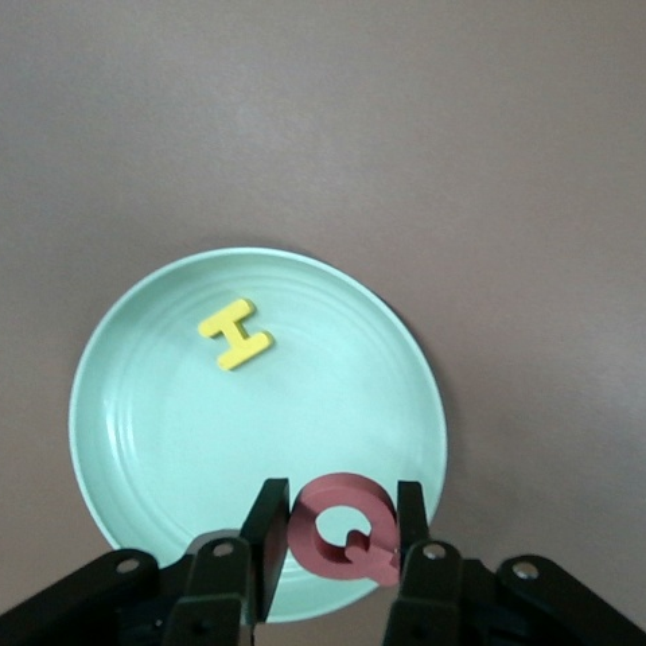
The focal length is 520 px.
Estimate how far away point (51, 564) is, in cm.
31.6
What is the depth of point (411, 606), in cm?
9.3
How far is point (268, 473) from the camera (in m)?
0.29
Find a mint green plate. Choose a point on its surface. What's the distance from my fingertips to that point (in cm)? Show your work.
Where the fingertips would meet: at (341, 525), depth ≈ 16.4 cm
Mint green plate: at (179, 438), depth ≈ 29.5 cm
Ahead = object depth − fingertip depth = 29.5 − 16.4 = 13.1 cm
Right of the fingertips ≈ -10.0 cm
Down from the fingertips ≈ 0.0 cm
Total distance = √(ahead² + right² + down²) = √(13.1² + (-10.0)² + 0.0²) = 16.5 cm
